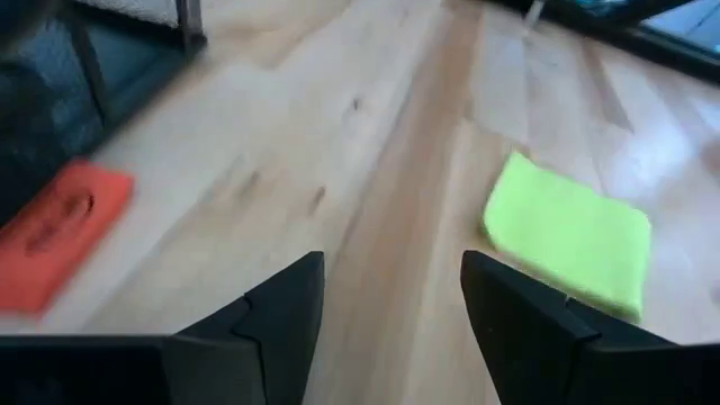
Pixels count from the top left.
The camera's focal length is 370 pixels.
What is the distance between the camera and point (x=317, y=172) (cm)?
15.9 centimetres or so.

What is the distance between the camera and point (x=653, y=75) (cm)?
39.6 centimetres or so.

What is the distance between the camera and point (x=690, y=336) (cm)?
14.7 centimetres or so.

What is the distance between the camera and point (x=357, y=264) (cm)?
13.2 centimetres or so.

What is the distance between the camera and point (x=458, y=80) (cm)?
26.1 centimetres or so.

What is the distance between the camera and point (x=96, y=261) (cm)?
10.9 centimetres or so.

